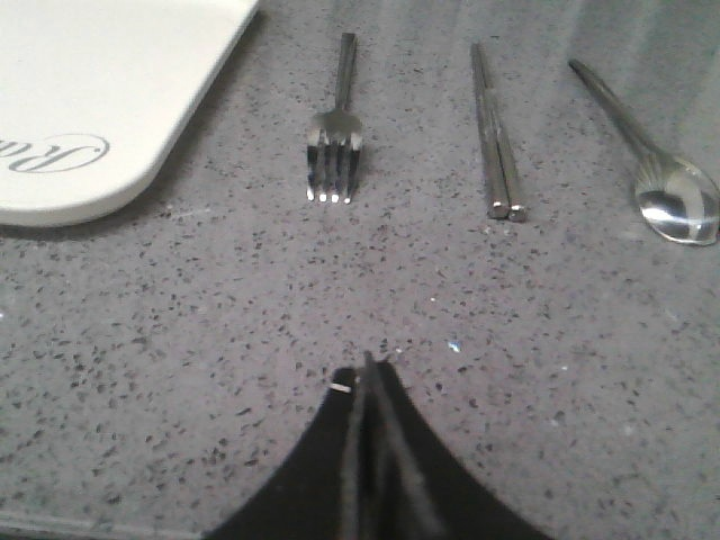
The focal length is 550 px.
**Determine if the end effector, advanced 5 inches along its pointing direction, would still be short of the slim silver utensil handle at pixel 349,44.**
Yes

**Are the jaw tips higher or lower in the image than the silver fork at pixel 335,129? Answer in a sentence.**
In the image, the jaw tips appear lower than the silver fork at pixel 335,129.

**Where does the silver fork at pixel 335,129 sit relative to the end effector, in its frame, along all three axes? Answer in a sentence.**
0.5 inches left, 1.5 inches up and 5.4 inches forward to get there.

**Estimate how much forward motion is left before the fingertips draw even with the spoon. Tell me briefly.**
Approximately 5.4 inches.

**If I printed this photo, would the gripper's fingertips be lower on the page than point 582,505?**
No.

